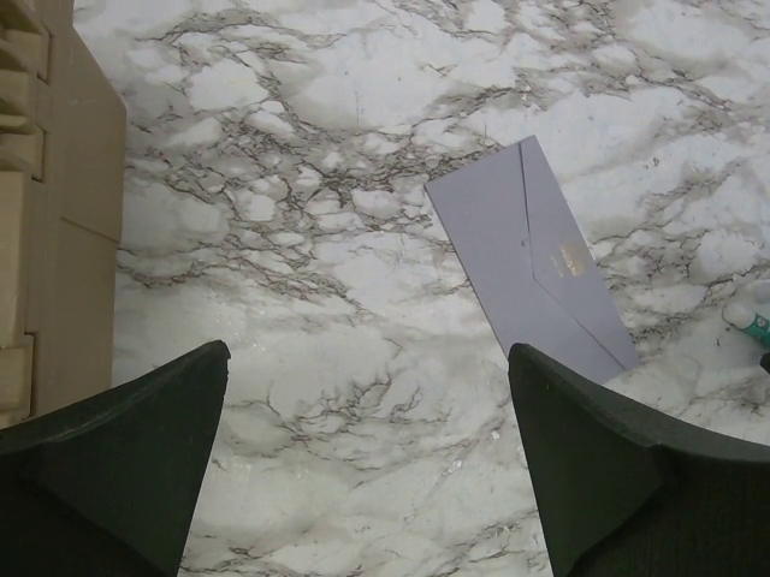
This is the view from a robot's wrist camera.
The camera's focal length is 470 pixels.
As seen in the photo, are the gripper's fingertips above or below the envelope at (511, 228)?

below

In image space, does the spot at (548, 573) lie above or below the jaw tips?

below

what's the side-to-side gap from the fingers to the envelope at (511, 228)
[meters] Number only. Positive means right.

0.111

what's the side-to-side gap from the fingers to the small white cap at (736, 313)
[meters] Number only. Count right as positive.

0.336

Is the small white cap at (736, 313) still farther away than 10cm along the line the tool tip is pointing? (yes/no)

yes

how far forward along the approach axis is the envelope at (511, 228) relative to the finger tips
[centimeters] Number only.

21.8

